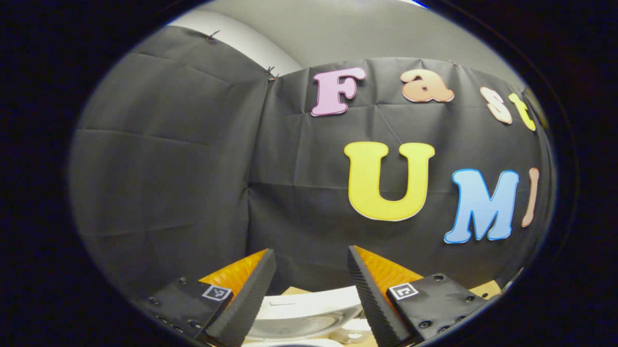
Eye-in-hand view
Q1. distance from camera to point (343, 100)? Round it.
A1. It's 72 cm away.

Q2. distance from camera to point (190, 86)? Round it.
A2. It's 50 cm away.

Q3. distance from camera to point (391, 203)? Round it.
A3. It's 52 cm away.

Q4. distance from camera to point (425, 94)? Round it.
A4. It's 52 cm away.

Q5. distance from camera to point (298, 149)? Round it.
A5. It's 75 cm away.

